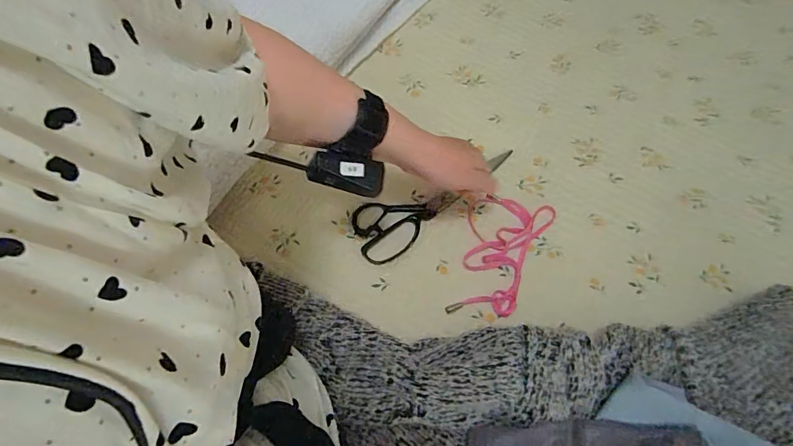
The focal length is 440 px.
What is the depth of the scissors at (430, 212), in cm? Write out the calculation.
Opposite edges: (351, 214), (509, 156)
True size parallel to the image plane ~ 21.6 cm
Apparent size = sqrt((509 - 351)**2 + (214 - 156)**2) = 168 px
Depth = focal length * true size / apparent size = 440 * 21.6 / 168 = 56.6 cm
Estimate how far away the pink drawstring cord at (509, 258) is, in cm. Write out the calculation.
Opposite edges: (521, 204), (495, 315)
True size parallel to the image plane ~ 13.6 cm
Apparent size = sqrt((521 - 495)**2 + (315 - 204)**2) = 114 px
Depth = focal length * true size / apparent size = 440 * 13.6 / 114 = 52.5 cm
